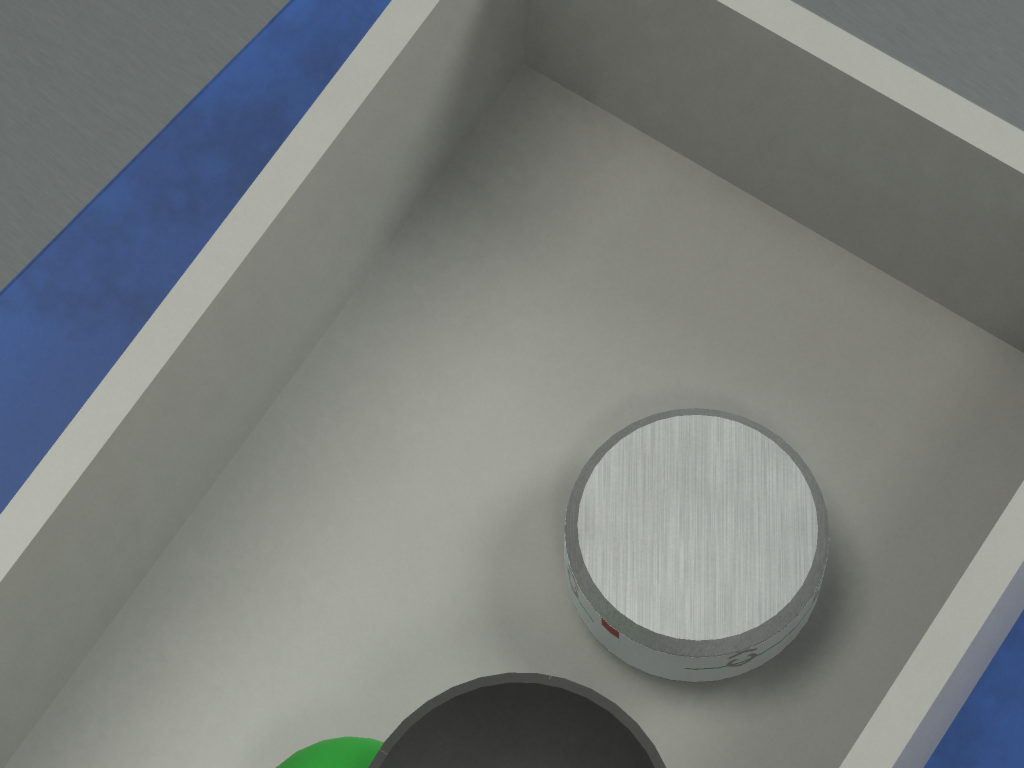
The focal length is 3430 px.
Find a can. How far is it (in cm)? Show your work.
Position in the image: (695, 544)
Edges: (682, 681), (709, 409)
Apparent size = √((709 − 682)² + (681 − 409)²) = 273 px
Actual size ≈ 8.8 cm
Depth = focal length × actual size ÷ apparent size = 3430 × 8.8 ÷ 273 = 110.6 cm
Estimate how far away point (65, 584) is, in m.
1.060
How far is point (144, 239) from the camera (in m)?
1.180
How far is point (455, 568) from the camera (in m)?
1.130
